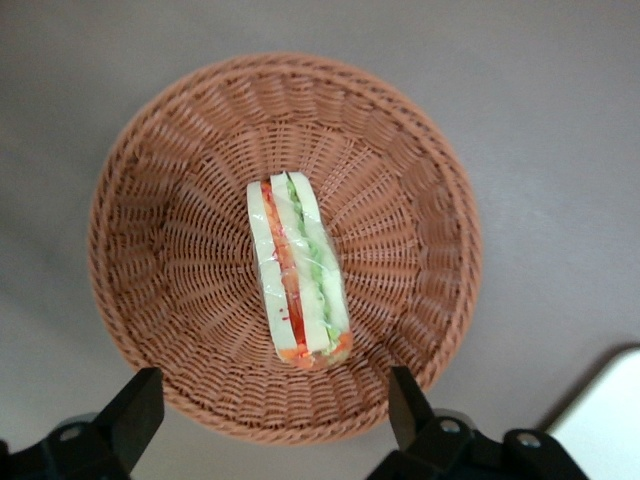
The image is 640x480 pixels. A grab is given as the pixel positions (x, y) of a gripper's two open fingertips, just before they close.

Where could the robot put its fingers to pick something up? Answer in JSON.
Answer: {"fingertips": [[261, 302], [352, 269]]}

